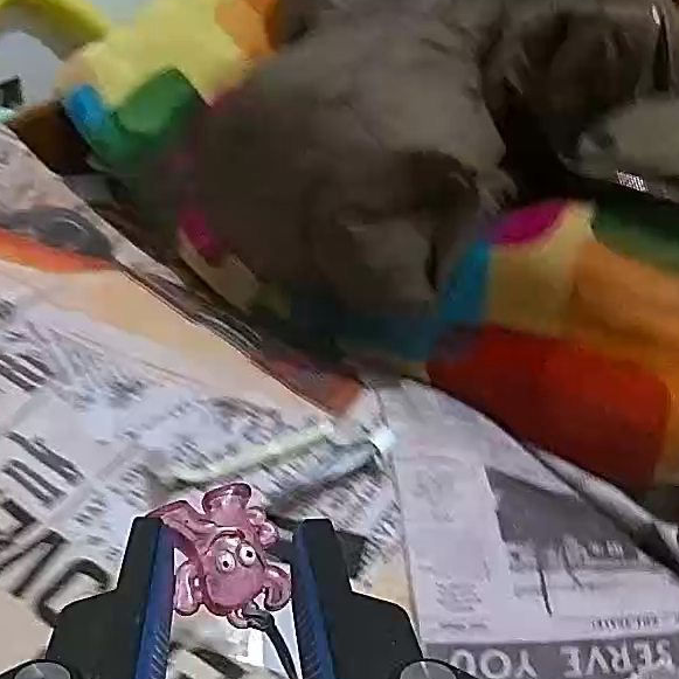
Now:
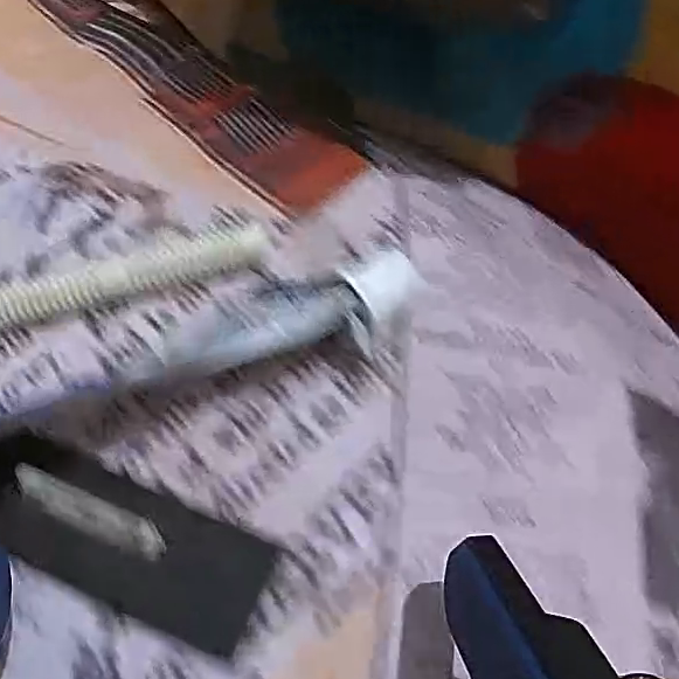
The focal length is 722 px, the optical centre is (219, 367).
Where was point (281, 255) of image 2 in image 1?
[337, 435]
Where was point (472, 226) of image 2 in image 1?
[411, 410]
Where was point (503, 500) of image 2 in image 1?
[439, 514]
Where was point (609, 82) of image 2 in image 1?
[471, 324]
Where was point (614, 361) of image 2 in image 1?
[480, 458]
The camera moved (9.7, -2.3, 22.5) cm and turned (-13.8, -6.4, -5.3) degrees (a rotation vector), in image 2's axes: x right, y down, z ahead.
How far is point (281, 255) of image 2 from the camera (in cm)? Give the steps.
Same point in image 1: (337, 435)
Lens distortion: small
Corrected for the turn = (337, 435) rotated by (13.8, 6.4, 5.3) degrees = (424, 275)
Disparity in x = 424 - 281 = 143 px
Pixels from centre = 424 - 219 = 205 px
Depth = (focal length * move right - pixels from centre * move ahead) / disparity = (722 * 9.7 - 205 * 22.5) / 143 = (7003.4 - 4612.5) / 143 = 2390.9 / 143 = 16.7 cm
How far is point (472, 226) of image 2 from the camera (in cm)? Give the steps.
Same point in image 1: (411, 410)
Lens distortion: too large to triangulate
Depth ~ 18.4 cm
